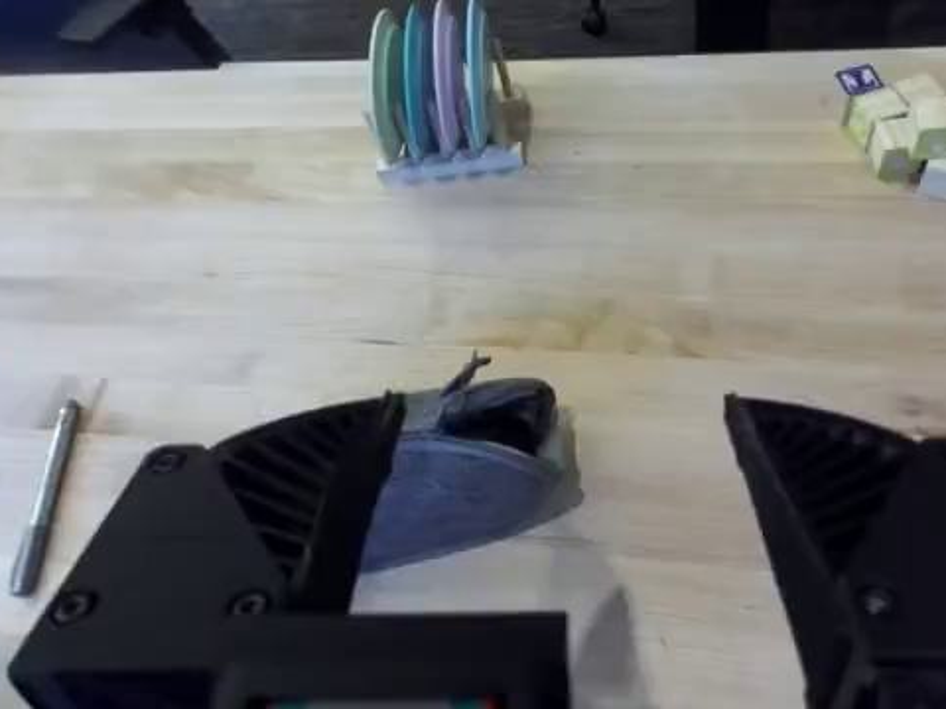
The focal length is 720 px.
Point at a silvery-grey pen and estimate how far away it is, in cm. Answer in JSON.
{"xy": [26, 570], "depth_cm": 47.4}
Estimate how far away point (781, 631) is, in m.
0.391
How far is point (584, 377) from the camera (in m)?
0.491
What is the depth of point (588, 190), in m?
0.579
